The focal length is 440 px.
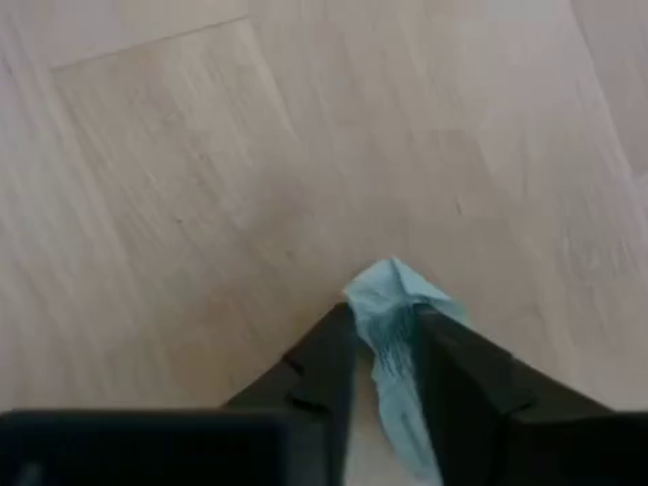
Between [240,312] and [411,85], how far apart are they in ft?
0.241

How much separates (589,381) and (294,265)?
0.310ft

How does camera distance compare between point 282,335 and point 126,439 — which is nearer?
point 126,439

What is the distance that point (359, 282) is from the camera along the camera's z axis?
10.9cm

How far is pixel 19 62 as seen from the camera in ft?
0.315

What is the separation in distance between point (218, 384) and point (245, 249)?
0.032 meters

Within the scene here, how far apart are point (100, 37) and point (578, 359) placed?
151mm

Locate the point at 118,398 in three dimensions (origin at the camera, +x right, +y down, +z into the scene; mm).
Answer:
(-46, 35, 98)

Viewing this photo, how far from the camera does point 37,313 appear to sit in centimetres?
9.5

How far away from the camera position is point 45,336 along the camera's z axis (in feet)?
0.313

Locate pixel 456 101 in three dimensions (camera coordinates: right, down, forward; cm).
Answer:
(3.7, -3.9, 11.9)

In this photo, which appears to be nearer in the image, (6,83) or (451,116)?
(6,83)

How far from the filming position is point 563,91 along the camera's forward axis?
0.418ft

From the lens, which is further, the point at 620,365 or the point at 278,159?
the point at 620,365

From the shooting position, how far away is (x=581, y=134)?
128mm

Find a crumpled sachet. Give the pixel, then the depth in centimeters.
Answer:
(392, 358), 10.8 centimeters

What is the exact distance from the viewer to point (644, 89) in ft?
0.441

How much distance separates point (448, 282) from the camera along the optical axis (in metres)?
0.117
